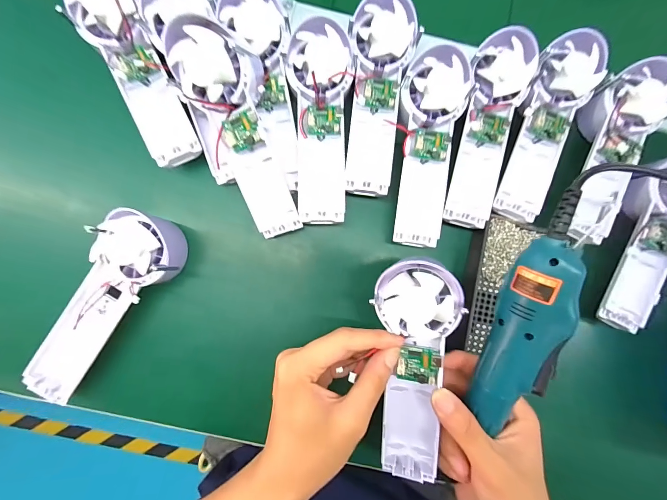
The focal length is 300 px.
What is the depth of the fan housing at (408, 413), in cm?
22.9
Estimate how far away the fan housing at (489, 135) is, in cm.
27.6
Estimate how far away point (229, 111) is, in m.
0.240
